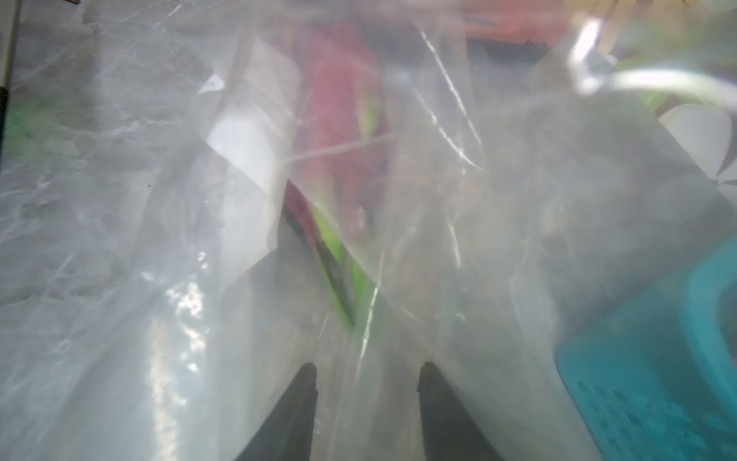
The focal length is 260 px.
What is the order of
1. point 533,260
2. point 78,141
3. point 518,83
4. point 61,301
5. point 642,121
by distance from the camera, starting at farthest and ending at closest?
point 642,121, point 518,83, point 533,260, point 78,141, point 61,301

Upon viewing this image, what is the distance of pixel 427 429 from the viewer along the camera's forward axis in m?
0.085

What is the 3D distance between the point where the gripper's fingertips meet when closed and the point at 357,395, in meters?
0.073

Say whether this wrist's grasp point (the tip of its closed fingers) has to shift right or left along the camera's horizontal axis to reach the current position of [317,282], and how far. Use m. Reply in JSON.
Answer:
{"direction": "left", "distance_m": 0.034}

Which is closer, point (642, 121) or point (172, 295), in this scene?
point (172, 295)

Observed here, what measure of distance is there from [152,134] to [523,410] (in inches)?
12.49

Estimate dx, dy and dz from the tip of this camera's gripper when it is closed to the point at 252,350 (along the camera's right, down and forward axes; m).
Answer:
(-0.068, 0.015, 0.055)

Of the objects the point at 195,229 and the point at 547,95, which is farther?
the point at 547,95

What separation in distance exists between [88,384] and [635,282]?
41.3cm

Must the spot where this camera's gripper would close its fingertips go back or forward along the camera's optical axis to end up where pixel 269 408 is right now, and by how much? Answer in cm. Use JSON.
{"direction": "forward", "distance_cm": 4.7}

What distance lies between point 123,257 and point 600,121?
1.708 feet

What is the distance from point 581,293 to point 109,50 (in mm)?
434

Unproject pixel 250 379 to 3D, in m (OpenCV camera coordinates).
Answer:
(-0.066, 0.078, 0.145)

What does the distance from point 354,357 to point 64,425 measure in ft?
0.464

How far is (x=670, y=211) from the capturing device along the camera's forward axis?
11.99 inches

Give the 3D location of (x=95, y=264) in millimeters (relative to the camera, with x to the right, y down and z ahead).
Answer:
(-156, 19, 148)

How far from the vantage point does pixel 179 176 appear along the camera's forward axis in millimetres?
179

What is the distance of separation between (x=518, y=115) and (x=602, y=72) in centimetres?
24.4

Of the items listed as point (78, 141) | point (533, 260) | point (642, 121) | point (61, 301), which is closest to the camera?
point (61, 301)

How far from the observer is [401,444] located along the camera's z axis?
0.150 m

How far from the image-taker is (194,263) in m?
0.161

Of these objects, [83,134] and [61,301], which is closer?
[61,301]

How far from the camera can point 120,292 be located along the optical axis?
0.146 metres

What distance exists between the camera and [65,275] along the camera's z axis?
5.62 inches

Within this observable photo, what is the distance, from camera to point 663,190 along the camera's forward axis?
12.57 inches

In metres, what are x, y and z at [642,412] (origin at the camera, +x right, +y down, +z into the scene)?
(0.142, 0.088, 0.133)

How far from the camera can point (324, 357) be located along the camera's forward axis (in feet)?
0.519
